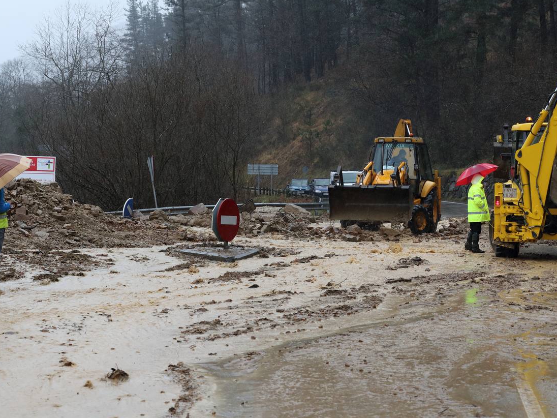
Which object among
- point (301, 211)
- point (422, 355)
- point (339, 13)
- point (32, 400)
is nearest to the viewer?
point (32, 400)

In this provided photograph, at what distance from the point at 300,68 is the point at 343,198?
54.6 metres

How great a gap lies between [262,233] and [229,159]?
57.3ft

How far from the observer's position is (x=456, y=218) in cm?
2703

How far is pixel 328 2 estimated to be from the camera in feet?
208

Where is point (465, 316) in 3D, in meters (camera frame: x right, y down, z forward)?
(2.26, 1.30, 8.28)

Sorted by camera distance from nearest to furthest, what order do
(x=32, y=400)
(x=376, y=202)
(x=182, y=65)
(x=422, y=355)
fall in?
(x=32, y=400) → (x=422, y=355) → (x=376, y=202) → (x=182, y=65)

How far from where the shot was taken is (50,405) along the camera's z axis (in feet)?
17.5

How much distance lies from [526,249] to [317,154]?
4387 centimetres

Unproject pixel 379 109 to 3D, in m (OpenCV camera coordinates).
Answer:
(7.41, -7.34, 50.48)

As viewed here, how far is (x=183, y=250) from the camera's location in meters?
14.9

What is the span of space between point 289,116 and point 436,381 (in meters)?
61.8

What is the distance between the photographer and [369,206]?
18658 mm

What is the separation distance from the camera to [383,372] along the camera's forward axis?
19.9 ft

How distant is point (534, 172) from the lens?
12.7 meters

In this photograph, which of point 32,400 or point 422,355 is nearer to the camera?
point 32,400

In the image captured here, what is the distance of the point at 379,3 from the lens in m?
47.4

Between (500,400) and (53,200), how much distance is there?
1559cm

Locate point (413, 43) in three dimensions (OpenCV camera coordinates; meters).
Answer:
(9.31, -11.41, 47.44)

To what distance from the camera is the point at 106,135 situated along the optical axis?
32586mm

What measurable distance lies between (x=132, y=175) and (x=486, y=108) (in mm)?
20781

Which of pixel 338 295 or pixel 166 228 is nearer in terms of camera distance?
pixel 338 295

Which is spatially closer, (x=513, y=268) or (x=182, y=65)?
(x=513, y=268)
